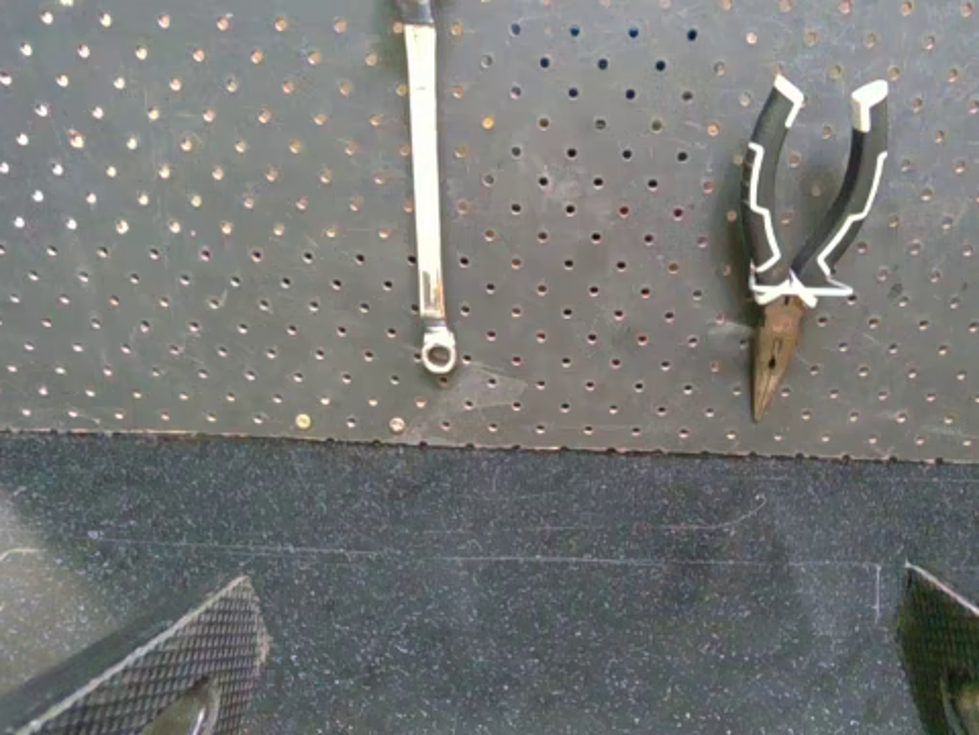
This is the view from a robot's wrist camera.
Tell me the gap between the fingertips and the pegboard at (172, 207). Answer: 31.7cm
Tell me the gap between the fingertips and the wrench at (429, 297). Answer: 25.5cm
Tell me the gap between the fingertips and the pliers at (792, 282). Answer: 23.8cm
